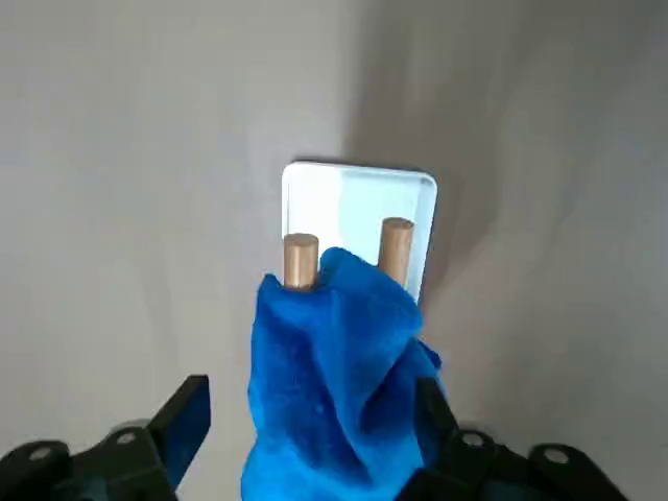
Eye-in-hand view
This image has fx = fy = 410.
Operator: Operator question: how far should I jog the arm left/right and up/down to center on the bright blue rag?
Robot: Just 10 mm right and 12 mm up.
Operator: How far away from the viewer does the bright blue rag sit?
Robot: Depth: 153 mm.
